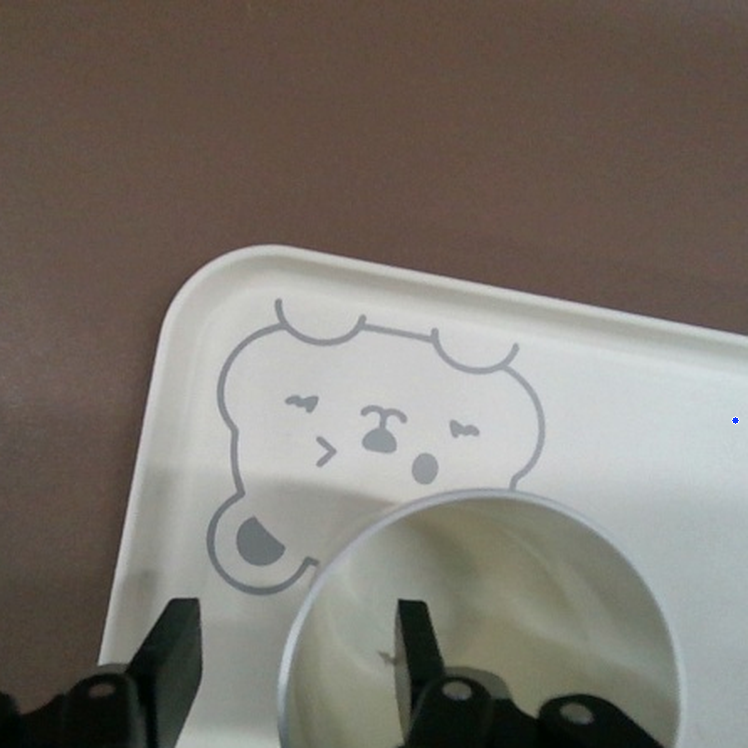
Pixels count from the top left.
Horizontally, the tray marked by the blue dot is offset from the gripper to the right.
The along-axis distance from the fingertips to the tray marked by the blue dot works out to 2.1 inches.
